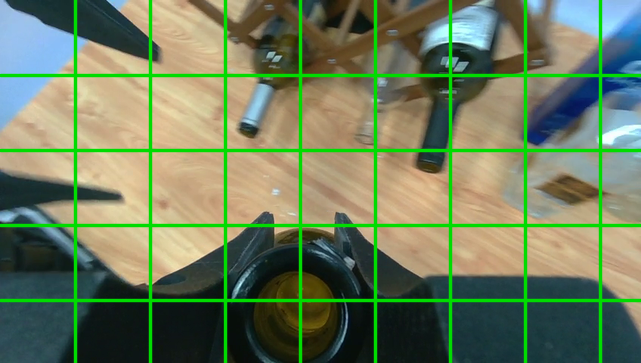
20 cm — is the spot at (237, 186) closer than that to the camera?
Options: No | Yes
No
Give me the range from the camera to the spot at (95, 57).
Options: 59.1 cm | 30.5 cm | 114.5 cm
59.1 cm
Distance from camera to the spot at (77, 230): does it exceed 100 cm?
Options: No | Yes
No
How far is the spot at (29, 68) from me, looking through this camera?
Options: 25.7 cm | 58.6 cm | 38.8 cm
58.6 cm
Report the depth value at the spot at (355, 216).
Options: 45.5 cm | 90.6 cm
45.5 cm
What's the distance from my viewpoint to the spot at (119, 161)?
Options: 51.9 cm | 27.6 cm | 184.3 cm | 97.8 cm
51.9 cm
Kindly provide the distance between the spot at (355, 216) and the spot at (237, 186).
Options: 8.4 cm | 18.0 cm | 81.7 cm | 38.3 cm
18.0 cm
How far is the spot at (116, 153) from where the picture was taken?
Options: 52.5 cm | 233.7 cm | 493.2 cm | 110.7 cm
52.5 cm
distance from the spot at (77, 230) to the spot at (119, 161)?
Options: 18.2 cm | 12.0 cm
12.0 cm
